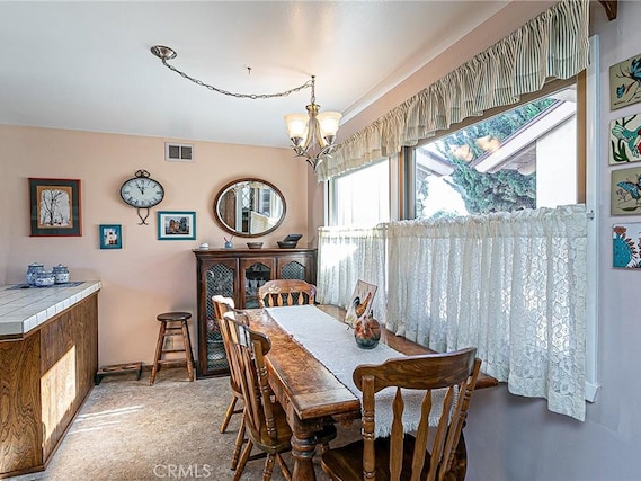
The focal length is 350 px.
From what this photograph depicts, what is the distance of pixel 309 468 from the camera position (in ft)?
4.31

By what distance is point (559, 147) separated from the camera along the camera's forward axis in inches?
58.2

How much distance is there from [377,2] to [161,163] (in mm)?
2925

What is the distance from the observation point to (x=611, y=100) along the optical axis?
123 centimetres

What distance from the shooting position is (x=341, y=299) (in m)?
2.95

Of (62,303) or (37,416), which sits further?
(62,303)

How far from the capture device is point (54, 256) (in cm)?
340

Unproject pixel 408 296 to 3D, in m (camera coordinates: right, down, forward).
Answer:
(0.52, 0.33, 2.10)

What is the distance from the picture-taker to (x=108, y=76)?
232 centimetres

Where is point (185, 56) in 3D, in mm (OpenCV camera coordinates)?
(-822, -1113, 2085)

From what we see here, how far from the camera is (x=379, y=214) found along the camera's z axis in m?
2.75

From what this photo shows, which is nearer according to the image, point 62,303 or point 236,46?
point 236,46

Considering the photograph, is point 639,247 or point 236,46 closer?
point 639,247

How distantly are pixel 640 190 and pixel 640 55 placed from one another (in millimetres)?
429

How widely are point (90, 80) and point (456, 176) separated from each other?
8.30ft

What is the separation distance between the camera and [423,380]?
3.44ft

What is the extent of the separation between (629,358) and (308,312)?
1810 mm

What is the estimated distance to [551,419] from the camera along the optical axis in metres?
1.40

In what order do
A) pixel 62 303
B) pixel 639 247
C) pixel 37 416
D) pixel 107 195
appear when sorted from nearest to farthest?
1. pixel 639 247
2. pixel 37 416
3. pixel 62 303
4. pixel 107 195

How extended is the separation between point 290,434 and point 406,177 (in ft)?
5.55

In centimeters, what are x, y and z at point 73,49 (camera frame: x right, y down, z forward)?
(-144, -111, 198)

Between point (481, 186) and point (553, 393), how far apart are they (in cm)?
102

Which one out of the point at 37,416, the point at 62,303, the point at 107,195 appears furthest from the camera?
the point at 107,195
